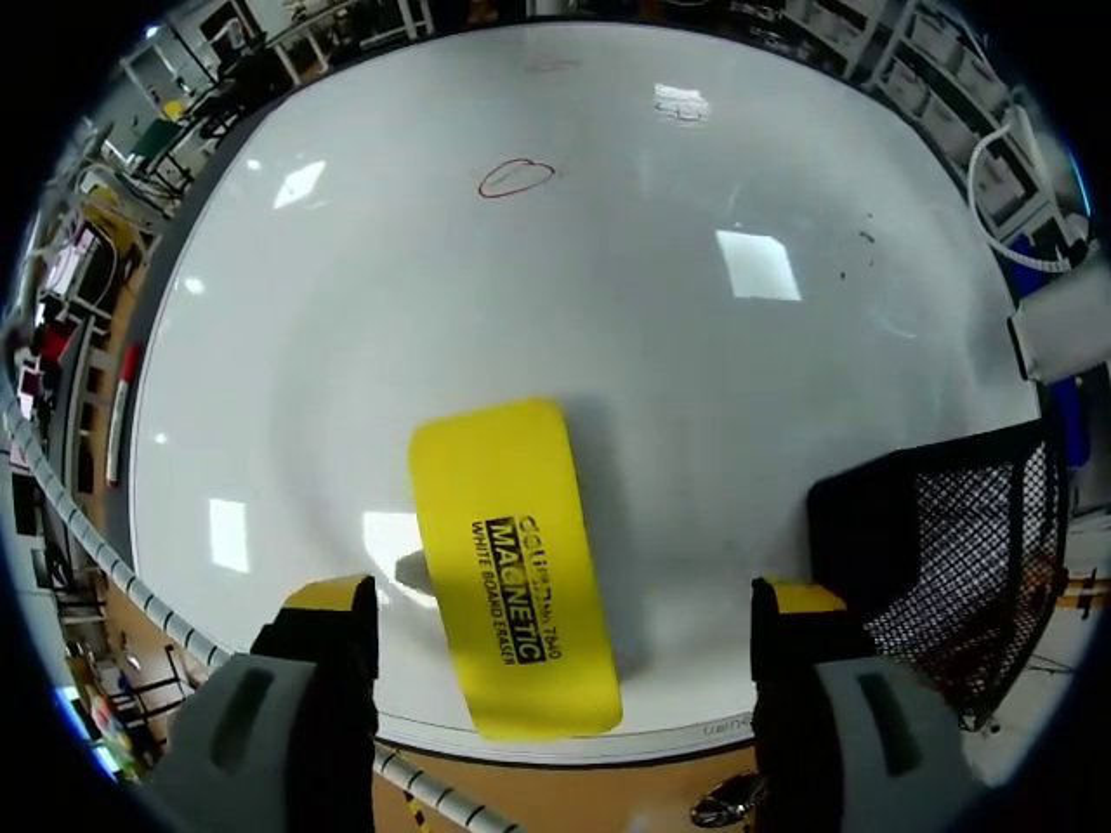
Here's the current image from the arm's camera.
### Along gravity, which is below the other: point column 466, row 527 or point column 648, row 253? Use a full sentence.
The one that's lower is point column 648, row 253.

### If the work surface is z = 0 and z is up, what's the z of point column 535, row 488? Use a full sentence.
Relative to the work surface, the height of point column 535, row 488 is 28 millimeters.

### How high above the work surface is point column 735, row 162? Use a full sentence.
Point column 735, row 162 is 0 millimeters above the work surface.

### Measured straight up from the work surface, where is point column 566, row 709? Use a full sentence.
Measured up from the work surface, point column 566, row 709 is at 28 millimeters.

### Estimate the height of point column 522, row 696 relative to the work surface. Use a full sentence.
Relative to the work surface, the height of point column 522, row 696 is 28 millimeters.

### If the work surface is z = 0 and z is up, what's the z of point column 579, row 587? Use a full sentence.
Point column 579, row 587 is 28 millimeters above the work surface.

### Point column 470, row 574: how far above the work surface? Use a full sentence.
Point column 470, row 574 is 28 millimeters above the work surface.

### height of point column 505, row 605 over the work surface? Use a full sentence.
Relative to the work surface, the height of point column 505, row 605 is 28 millimeters.

